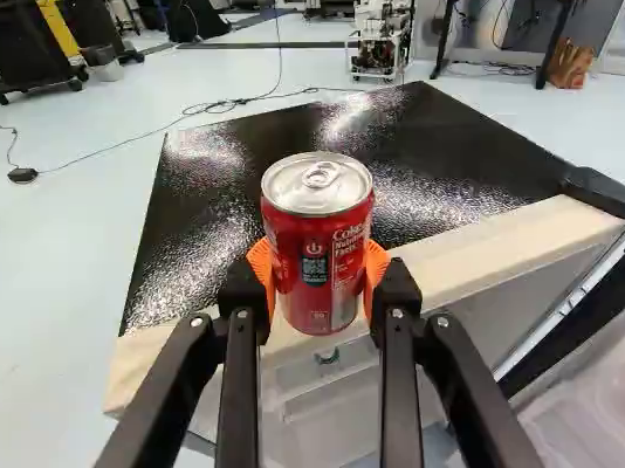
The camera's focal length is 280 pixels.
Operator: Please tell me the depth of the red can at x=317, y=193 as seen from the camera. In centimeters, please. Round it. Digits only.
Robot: 14
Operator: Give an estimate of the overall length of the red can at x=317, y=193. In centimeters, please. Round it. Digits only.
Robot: 11
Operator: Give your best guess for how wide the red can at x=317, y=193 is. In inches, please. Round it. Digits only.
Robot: 2
